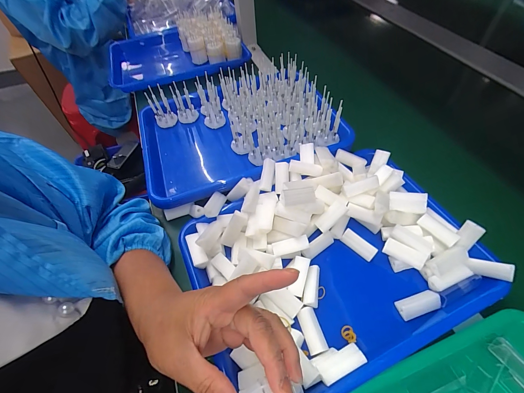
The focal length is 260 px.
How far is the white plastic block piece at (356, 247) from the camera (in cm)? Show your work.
Edge pixels: (343, 233), (374, 256)
Actual size ≈ 5.0 cm
Size in the image = √((374 - 343)² + (256 - 233)²) = 39 px
Distance from the camera = focal length · actual size / size in the image = 260 · 5.0 / 39 = 33.3 cm
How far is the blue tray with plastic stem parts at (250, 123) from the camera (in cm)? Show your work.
Edge pixels: (145, 162), (341, 101)
Actual size ≈ 35.2 cm
Size in the image = √((341 - 145)² + (162 - 101)²) = 205 px
Distance from the camera = focal length · actual size / size in the image = 260 · 35.2 / 205 = 44.6 cm
